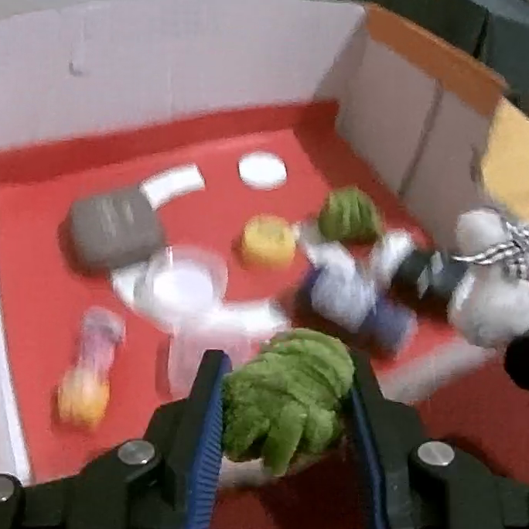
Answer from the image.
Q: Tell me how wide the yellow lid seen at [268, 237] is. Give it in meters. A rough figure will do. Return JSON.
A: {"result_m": 0.03}
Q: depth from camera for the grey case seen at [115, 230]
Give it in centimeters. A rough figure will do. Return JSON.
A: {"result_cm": 23}
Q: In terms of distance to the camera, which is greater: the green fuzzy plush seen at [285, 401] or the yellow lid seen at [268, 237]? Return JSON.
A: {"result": "yellow lid"}
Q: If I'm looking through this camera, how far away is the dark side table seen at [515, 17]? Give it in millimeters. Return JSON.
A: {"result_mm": 826}
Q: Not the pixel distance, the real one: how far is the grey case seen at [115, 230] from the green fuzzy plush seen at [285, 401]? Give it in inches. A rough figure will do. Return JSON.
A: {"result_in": 7}
